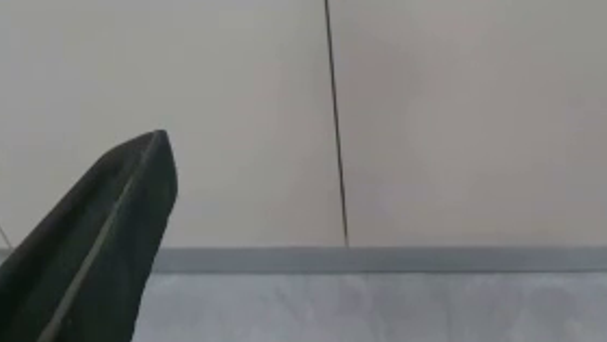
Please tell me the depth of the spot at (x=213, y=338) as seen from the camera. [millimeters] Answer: That's 959 mm.
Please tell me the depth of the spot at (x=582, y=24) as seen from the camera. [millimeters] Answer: That's 615 mm.
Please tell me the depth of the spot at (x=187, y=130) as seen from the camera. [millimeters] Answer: That's 747 mm.
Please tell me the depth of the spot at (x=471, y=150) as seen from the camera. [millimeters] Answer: That's 733 mm.
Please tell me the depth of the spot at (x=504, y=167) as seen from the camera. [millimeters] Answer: That's 747 mm.
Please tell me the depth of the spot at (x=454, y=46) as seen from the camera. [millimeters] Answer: That's 646 mm.
